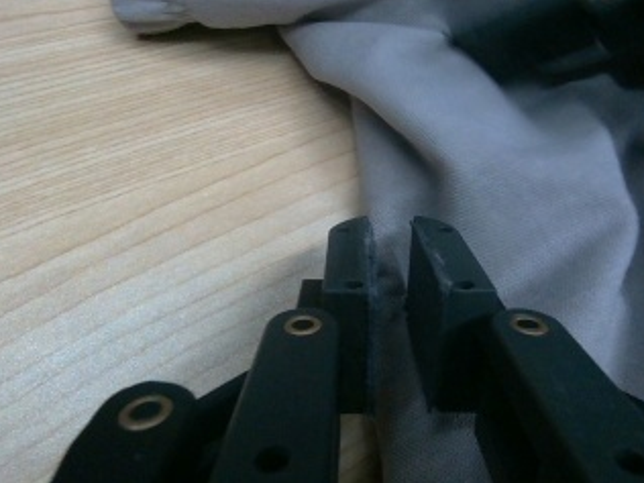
Input: From the camera's point of view, is the spot at pixel (109,316) more than 20cm away?
A) No
B) Yes
Output: A
Input: What's the straight distance from the spot at pixel (109,316) over to the spot at pixel (243,308), in centimetres? A rough figure will do.
Output: 3cm
Input: Is the spot at pixel (9,184) nearer to the camera than the spot at pixel (610,19), or the other way round?
A) the spot at pixel (9,184)
B) the spot at pixel (610,19)
Output: B
Input: Judging from the image, how far is the spot at pixel (104,318) from the spot at pixel (255,259)?
A) 4cm
B) 2cm
C) 1cm
Output: A
Input: Is it more than 30cm from the camera to the spot at pixel (467,82)?
A) Yes
B) No
Output: B
Input: How far does the spot at pixel (104,318) lie from the point of view of this shot?
A) 3cm
B) 20cm
C) 6cm
D) 11cm
Output: D
Input: Distance of the spot at pixel (255,259) from the lens?
A) 12cm
B) 1cm
C) 5cm
D) 2cm
Output: A
